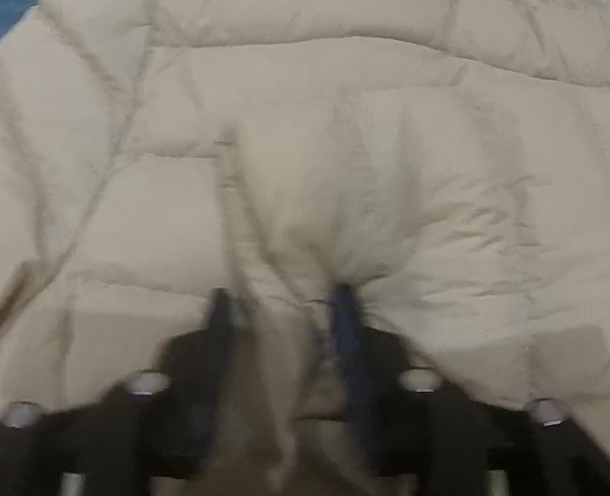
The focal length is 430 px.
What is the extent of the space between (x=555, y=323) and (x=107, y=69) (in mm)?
174

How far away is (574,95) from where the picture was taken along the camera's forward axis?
135mm

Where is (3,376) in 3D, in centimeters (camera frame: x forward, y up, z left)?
(10.6, -4.3, 9.2)

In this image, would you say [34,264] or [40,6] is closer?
[34,264]

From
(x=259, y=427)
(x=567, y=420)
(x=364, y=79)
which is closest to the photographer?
(x=567, y=420)

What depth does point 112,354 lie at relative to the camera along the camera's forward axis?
4.40 inches

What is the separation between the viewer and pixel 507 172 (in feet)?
0.401

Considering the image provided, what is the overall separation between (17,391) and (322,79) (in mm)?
139

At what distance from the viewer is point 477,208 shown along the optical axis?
11.6cm

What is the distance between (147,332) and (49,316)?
0.034 metres

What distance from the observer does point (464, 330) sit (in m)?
0.108

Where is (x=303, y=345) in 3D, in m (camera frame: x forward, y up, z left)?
(0.110, -0.025, 0.000)

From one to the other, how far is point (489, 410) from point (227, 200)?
90 millimetres

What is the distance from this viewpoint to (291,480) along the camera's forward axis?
9.8 centimetres

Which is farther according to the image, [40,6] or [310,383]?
[40,6]

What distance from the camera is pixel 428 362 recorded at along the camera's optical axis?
106 mm

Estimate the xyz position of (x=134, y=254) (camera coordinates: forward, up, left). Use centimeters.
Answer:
(12.1, -0.3, 5.1)

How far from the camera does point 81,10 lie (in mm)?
142

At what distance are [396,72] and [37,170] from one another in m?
0.128

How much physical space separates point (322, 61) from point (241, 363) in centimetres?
9.6

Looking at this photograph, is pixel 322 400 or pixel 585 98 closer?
pixel 322 400

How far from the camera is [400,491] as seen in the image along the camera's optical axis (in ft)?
0.316

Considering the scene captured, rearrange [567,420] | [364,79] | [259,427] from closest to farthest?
[567,420] < [259,427] < [364,79]
